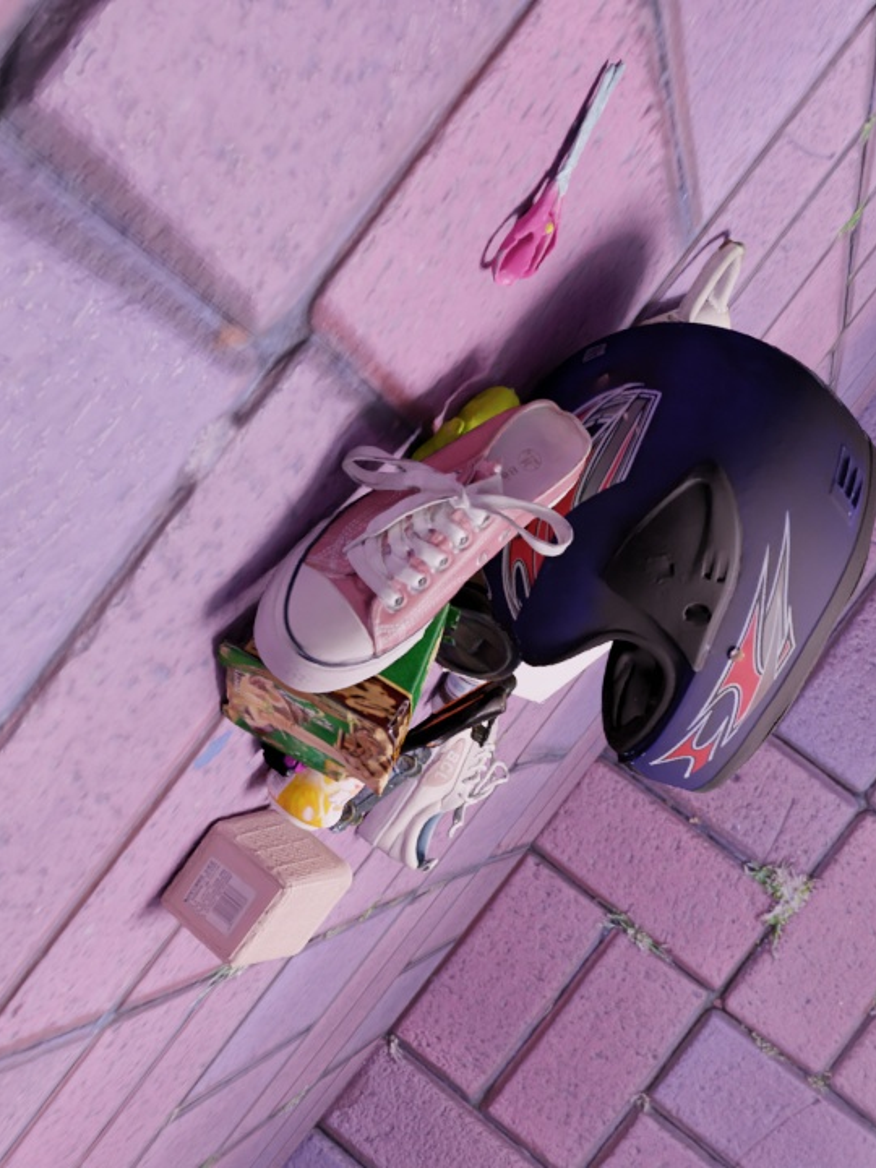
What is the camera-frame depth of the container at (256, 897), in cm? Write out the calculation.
Opposite edges: (318, 834), (214, 955)
True size across the view ≈ 11.9 cm
Apparent size = sqrt((318 - 214)^2 + (955 - 834)^2) = 160 px
Focal length ≈ 1490 px
Distance = focal length * true size / apparent size = 1490 * 11.9 / 160 = 110.8 cm
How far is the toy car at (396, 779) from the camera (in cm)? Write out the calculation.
Opposite edges: (332, 830), (431, 747)
True size across the view ≈ 11.7 cm
Apparent size = sqrt((431 - 332)^2 + (830 - 747)^2) = 129 px
Distance = focal length * true size / apparent size = 1490 * 11.7 / 129 = 135.1 cm
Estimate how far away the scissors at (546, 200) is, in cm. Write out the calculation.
Opposite edges: (625, 68), (490, 275)
True size across the view ≈ 13.5 cm
Apparent size = sqrt((625 - 490)^2 + (275 - 68)^2) = 247 px
Distance = focal length * true size / apparent size = 1490 * 13.5 / 247 = 81.4 cm
